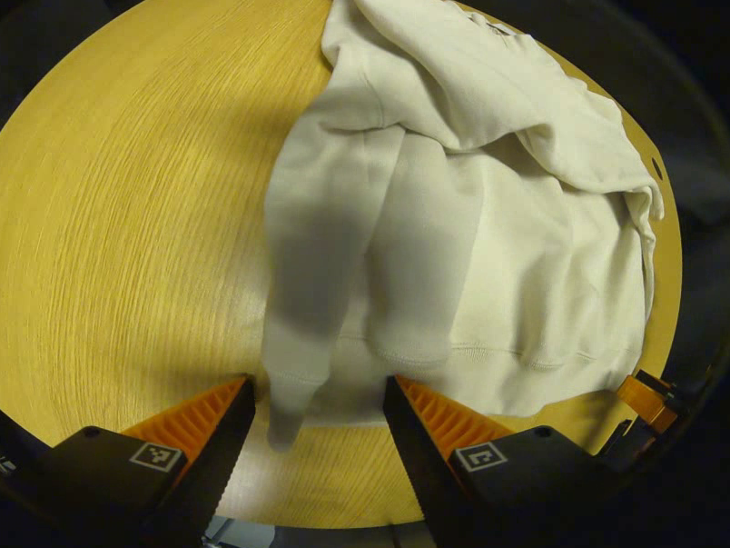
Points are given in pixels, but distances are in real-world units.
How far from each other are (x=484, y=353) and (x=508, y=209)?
0.10 meters

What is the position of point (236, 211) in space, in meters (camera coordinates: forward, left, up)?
(0.145, 0.070, 0.040)

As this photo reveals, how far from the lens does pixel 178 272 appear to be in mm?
138

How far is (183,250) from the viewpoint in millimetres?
139

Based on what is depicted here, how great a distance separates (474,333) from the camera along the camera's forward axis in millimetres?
165

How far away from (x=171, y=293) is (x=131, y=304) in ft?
0.10

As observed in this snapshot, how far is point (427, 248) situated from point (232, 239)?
104 millimetres

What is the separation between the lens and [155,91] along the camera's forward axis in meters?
0.12

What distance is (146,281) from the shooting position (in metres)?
0.13

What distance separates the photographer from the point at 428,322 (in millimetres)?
147

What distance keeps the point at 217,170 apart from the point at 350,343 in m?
0.13

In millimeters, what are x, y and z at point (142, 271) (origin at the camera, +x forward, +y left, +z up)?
(132, 128, 1)

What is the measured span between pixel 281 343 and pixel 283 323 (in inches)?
0.45

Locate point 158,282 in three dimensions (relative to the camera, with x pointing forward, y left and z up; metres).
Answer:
(0.135, 0.117, -0.006)

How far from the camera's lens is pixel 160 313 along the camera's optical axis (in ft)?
0.45

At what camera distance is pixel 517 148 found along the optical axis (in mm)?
166

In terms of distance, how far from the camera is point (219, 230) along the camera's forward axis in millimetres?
143

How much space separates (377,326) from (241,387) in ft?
0.26
